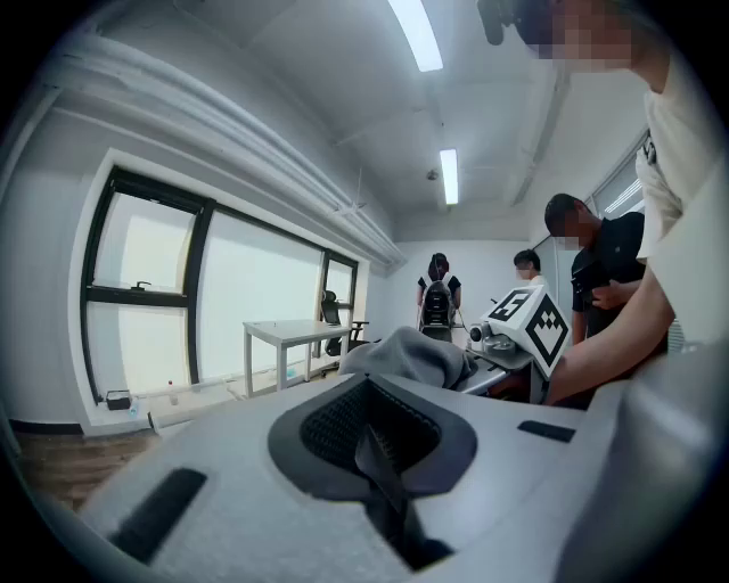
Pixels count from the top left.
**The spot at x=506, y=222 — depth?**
It's 10 feet away.

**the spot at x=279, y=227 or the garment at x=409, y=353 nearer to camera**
The garment at x=409, y=353 is the nearer one.

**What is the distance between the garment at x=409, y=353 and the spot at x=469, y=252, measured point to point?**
About 13 feet.

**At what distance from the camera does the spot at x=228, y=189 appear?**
About 3 feet from the camera.

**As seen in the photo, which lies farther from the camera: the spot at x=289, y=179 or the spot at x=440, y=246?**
I'd go with the spot at x=440, y=246.

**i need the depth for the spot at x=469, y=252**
Close to 11 feet.

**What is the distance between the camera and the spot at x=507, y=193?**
Around 9 feet.

